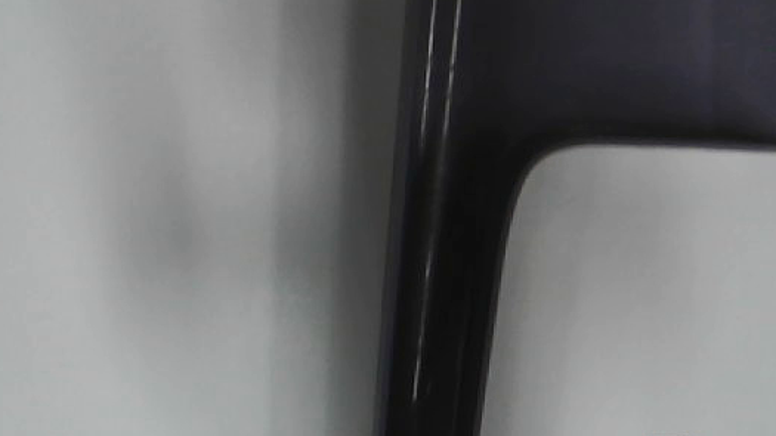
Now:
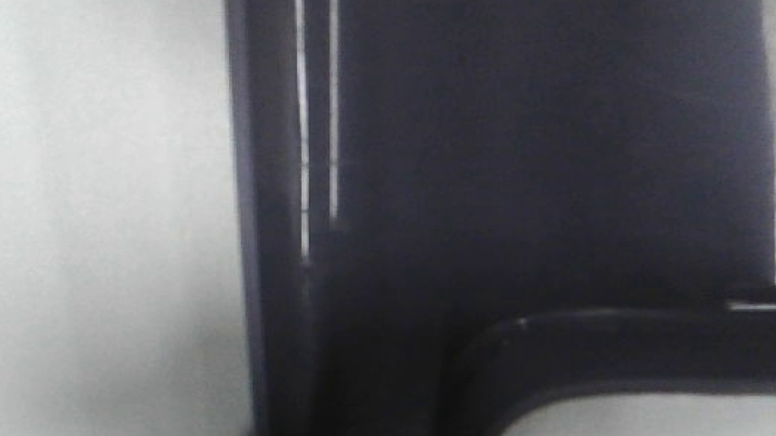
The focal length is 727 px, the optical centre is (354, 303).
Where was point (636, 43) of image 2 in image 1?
[603, 36]
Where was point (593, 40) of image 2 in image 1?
[580, 33]
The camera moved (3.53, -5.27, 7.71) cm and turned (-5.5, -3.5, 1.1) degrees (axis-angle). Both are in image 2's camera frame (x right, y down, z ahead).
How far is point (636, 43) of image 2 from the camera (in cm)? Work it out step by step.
In image 1: (603, 36)
Lens distortion: small
Without the rotation = (603, 36) rotated by (5.5, 3.5, -1.1) degrees = (659, -60)
Shift in y = -60 - 43 = -103 px
Pixels from centre = -60 - 303 = -363 px
Depth = (focal length * move down - pixels from centre * move ahead) / shift = (727 * (-5.27) - (-363) * 7.71) / (-103) = (-3831.29 - (-2798.73)) / (-103) = -1032.56 / (-103) = 10.0 cm
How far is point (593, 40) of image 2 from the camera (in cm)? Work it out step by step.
In image 1: (580, 33)
Lens distortion: small
Without the rotation = (580, 33) rotated by (5.5, 3.5, -1.1) degrees = (634, -62)
Shift in y = -62 - 40 = -102 px
Pixels from centre = -62 - 303 = -365 px
Depth = (focal length * move down - pixels from centre * move ahead) / shift = (727 * (-5.27) - (-365) * 7.71) / (-102) = (-3831.29 - (-2814.15)) / (-102) = -1017.14 / (-102) = 10.0 cm
